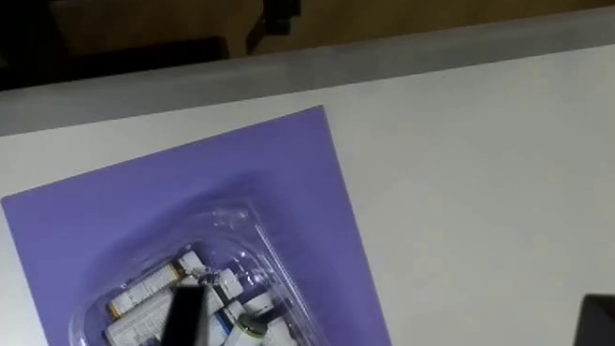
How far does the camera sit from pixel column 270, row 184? about 551 millimeters
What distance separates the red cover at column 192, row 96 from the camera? There isn't a red cover in this view.
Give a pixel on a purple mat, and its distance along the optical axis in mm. column 263, row 151, 551 millimeters
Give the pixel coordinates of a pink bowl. I can't find the pink bowl in this picture.
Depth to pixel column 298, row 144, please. about 559 millimeters
